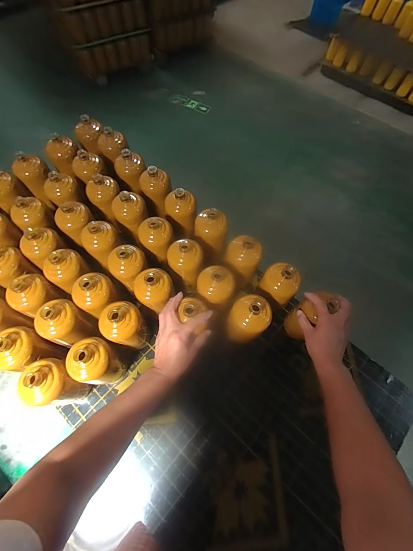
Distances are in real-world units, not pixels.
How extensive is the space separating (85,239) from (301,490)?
0.71 m

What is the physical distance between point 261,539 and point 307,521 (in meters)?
0.10

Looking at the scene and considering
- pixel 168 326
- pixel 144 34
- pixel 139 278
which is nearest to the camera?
pixel 168 326

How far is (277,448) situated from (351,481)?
0.874 ft

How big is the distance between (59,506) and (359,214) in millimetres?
1826

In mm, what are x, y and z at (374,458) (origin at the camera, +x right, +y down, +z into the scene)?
(216, 235, 333)

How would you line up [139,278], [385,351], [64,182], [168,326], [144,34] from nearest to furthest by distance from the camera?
1. [168,326]
2. [139,278]
3. [64,182]
4. [385,351]
5. [144,34]

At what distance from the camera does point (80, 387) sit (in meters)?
0.58

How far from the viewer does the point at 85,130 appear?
744 millimetres

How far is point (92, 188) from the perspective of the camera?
2.139 ft

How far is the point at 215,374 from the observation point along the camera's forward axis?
61.8cm

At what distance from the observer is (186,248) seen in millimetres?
568

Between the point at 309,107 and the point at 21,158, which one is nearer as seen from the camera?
the point at 21,158

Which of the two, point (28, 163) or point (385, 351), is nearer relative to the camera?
point (28, 163)

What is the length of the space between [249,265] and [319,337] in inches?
8.13

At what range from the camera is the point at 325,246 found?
1.65 meters

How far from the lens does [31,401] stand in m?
0.46

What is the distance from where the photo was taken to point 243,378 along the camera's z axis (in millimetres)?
619

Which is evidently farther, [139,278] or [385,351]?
[385,351]

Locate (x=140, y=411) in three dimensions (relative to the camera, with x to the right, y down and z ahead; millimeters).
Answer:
(-109, 222, 421)

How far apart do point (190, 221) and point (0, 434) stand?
1.27m

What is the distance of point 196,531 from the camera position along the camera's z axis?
0.50 metres

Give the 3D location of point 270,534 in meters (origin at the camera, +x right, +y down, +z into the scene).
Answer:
(0.124, 0.504, 0.502)
